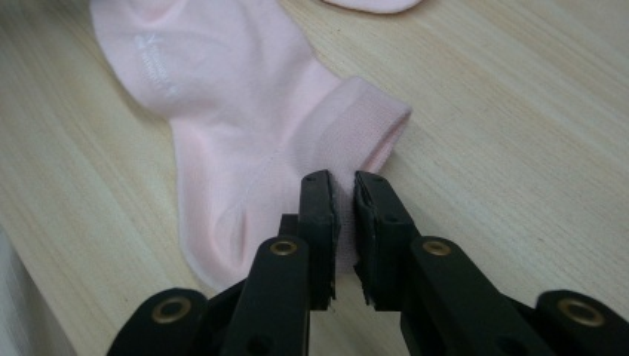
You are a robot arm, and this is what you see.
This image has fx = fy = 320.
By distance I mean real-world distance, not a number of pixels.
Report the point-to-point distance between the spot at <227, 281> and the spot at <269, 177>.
3.5 centimeters

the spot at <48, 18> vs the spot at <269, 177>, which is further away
The spot at <48, 18>

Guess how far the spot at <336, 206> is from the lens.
9.0 centimeters

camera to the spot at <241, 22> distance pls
14.5 centimeters

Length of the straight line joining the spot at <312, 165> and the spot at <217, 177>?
3.6 centimeters

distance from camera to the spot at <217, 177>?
11.4 centimeters

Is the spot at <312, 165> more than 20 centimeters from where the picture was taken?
Nope

